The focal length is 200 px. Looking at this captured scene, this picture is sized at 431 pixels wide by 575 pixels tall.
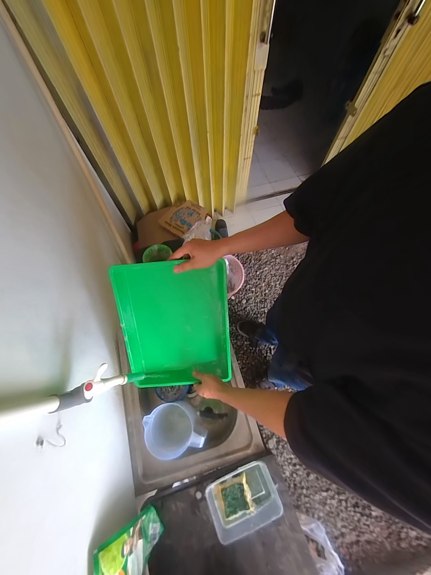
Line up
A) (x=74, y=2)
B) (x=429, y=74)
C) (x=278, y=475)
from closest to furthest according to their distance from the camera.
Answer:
(x=278, y=475) < (x=74, y=2) < (x=429, y=74)

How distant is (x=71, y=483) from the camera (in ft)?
1.33

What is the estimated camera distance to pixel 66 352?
0.49 m

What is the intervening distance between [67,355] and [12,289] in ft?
0.60

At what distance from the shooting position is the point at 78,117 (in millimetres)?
998

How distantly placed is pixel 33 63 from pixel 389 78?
1.69 m

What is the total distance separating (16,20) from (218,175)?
114.1 centimetres

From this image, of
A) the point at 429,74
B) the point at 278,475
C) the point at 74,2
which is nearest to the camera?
the point at 278,475

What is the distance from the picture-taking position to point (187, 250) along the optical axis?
512 millimetres

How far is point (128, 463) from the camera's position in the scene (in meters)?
0.60

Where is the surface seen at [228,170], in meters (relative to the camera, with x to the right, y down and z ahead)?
(0.096, -0.887, 1.557)

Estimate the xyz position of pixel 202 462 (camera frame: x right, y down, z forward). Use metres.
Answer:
(-0.040, 0.530, 0.620)

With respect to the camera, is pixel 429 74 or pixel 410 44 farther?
pixel 429 74

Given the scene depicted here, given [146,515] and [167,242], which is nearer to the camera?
[146,515]

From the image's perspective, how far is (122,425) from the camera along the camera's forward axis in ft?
2.08

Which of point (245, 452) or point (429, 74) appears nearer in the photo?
point (245, 452)

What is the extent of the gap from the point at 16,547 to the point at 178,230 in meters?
1.32

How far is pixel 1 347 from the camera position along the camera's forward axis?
0.34 metres

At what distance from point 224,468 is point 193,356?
33.1 centimetres

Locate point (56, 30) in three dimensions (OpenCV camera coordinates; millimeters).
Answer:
(-632, -1023, 814)

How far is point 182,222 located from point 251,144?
669 mm

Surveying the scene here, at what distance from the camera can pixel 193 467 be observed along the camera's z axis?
2.029ft

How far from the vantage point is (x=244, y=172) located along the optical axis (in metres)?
1.45
